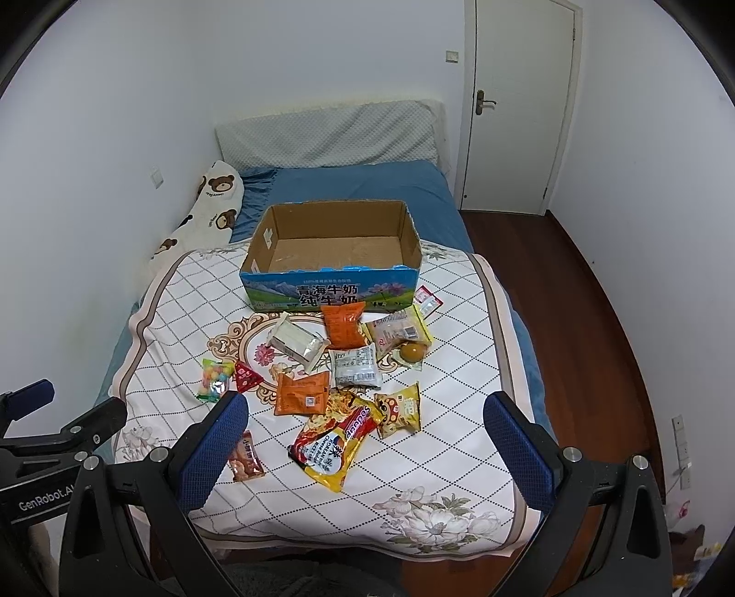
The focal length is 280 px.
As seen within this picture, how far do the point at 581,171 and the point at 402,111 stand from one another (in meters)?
1.394

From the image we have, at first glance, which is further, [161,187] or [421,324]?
[161,187]

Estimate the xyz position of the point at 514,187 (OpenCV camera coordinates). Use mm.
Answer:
(1208, -993, 1934)

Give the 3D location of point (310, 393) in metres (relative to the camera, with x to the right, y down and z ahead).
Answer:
(-0.099, 0.149, 0.478)

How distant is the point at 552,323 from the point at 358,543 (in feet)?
5.203

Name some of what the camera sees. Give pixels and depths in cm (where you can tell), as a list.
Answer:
- cardboard milk box [332,256]: 68.2 cm
- packaged egg [410,351]: 53.2 cm
- clear-wrapped white pack [299,345]
- orange chip bag [343,323]: 53.5 cm

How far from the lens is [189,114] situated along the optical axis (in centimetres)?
118.8

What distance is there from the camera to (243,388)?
0.509m

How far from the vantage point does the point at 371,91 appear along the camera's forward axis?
1393 millimetres

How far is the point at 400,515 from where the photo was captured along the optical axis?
1.072 feet

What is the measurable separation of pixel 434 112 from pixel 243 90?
4.163 ft

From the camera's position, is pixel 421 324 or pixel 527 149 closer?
pixel 421 324

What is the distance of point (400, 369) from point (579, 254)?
204.4 cm

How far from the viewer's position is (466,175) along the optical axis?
189.0 centimetres

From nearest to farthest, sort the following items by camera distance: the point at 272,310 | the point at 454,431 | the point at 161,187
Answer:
the point at 454,431, the point at 272,310, the point at 161,187

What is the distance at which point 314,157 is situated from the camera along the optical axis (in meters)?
1.712

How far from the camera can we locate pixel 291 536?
33.7 cm

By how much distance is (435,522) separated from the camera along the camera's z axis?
0.311 metres
